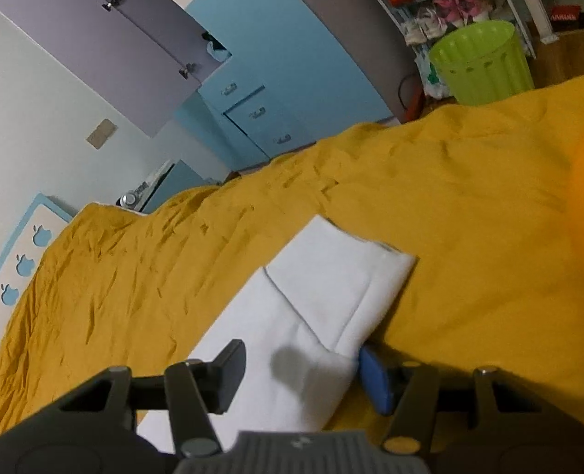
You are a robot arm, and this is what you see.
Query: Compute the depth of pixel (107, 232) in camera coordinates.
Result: approx. 117.1 cm
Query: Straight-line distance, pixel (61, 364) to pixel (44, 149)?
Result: approx. 127.8 cm
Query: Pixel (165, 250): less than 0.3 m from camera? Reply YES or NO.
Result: NO
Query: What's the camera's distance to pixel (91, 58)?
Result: approx. 123.1 cm
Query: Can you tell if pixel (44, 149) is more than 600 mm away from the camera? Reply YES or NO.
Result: YES
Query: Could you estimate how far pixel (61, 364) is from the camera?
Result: approx. 73.2 cm
